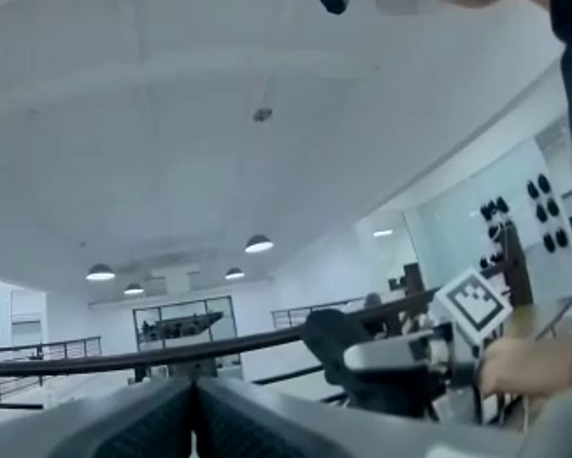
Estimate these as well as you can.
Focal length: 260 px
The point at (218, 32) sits 7.7 feet from the camera.
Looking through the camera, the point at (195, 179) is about 15.3 feet away.
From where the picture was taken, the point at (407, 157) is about 12.9 feet away.
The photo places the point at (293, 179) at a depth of 19.0 feet.
